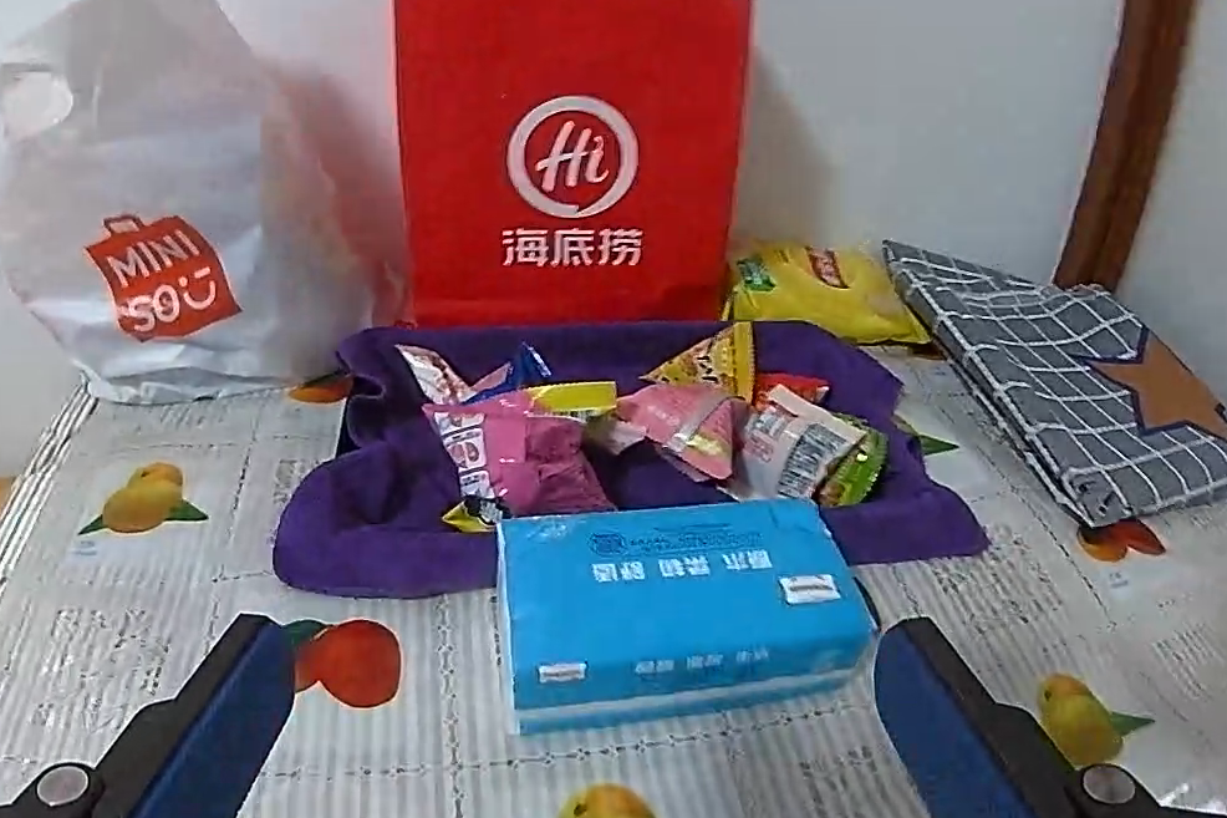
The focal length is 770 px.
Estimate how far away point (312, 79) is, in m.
0.512
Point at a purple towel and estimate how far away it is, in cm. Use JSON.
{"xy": [360, 528], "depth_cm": 36.2}
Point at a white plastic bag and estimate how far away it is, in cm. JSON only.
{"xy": [159, 202], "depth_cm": 39.6}
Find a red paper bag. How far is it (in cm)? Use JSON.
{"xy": [568, 112], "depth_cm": 46.2}
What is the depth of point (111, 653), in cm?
32.5
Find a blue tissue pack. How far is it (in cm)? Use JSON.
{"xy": [630, 613], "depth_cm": 30.0}
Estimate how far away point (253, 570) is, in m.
0.381
